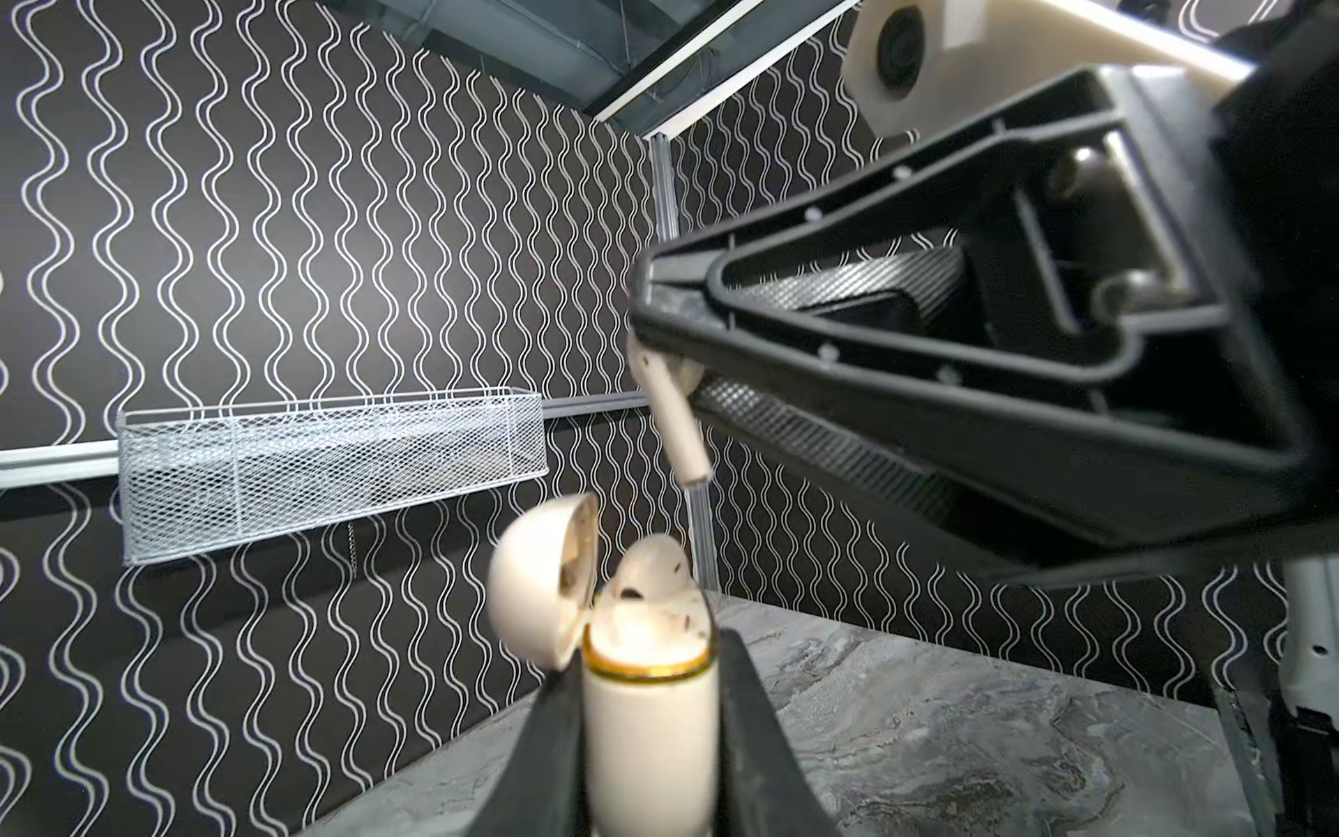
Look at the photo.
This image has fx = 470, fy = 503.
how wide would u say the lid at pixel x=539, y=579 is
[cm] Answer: My estimate is 1.9 cm.
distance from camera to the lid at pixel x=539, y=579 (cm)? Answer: It's roughly 7.7 cm from the lens.
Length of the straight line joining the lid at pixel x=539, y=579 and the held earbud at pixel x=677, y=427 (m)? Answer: approx 0.033 m
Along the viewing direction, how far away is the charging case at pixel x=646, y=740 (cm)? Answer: Around 6.5 cm.
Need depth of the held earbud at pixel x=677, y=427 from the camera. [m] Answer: Close to 0.080 m.
